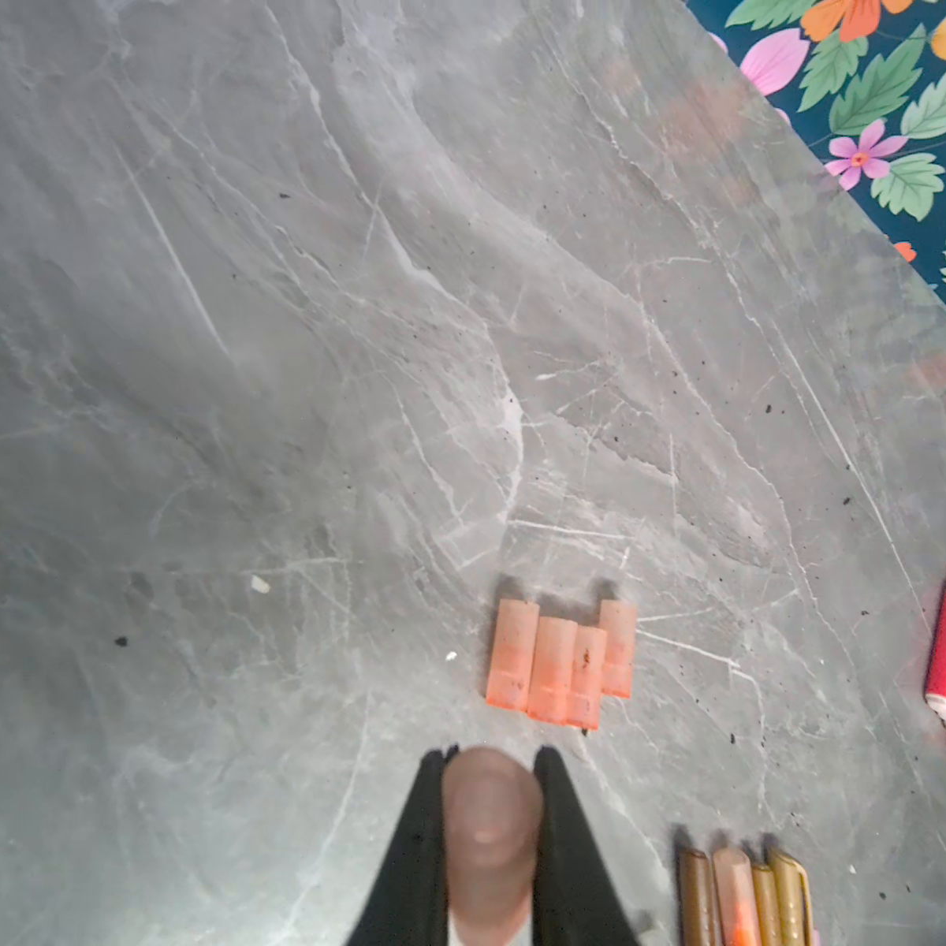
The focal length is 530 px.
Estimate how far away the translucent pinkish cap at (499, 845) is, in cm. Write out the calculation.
Actual span ≈ 1.3 cm
Endpoints: (444, 845), (537, 845)
Span in pixels = 537 - 444 = 93 px
Distance from the camera = focal length · actual span / span in pixels = 530 · 1.3 / 93 = 7.4 cm
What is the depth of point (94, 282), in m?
0.151
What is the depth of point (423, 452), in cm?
19.7
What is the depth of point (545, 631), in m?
0.202
